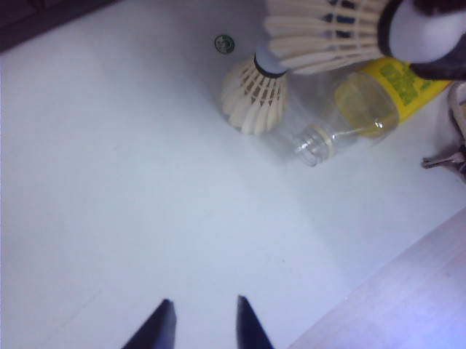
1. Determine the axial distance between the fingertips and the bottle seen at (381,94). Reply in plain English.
Depth-wise, along the approach, the bottle seen at (381,94) lies in front of the fingers by 183 millimeters.
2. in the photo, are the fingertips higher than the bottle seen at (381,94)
No.
